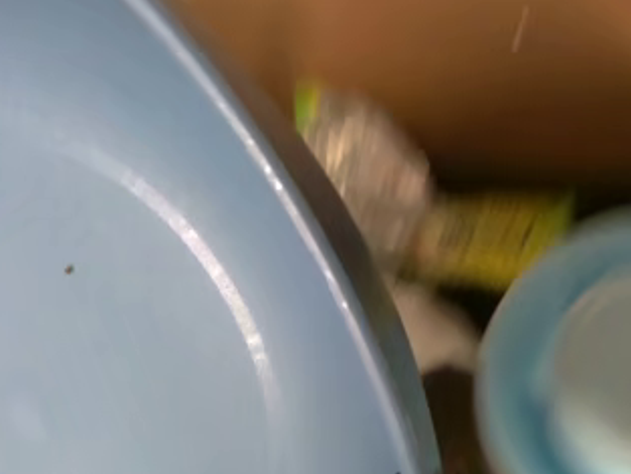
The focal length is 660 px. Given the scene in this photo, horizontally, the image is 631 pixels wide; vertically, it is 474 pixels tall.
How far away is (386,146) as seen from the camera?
1.061 ft

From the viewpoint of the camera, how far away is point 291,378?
11.6cm

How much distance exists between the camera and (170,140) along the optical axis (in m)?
0.116

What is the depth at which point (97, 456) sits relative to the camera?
141 mm

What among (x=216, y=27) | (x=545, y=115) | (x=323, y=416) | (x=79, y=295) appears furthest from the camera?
(x=216, y=27)

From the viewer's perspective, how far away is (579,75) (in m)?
0.319

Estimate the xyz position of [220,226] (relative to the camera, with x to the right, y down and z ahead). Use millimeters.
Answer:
(-16, -2, 117)

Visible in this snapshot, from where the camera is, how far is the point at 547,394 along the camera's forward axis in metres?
0.221

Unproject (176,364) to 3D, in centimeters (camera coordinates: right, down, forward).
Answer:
(-2.6, 2.4, 12.9)

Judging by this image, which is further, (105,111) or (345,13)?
(345,13)

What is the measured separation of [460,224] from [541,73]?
9.5cm

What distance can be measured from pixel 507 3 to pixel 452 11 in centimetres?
3.1

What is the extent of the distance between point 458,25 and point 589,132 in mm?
104

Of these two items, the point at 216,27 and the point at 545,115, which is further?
the point at 216,27

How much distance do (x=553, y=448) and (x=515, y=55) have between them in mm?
213

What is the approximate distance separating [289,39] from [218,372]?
1.062ft

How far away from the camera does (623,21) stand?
0.321m

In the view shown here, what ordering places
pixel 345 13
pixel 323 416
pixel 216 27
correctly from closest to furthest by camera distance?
pixel 323 416, pixel 345 13, pixel 216 27

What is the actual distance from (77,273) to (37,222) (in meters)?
0.012

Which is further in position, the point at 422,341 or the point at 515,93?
the point at 515,93

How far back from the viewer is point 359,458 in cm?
10.9

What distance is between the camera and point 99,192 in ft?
0.420

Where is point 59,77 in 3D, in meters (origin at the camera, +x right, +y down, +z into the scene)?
(-0.043, -0.027, 0.123)
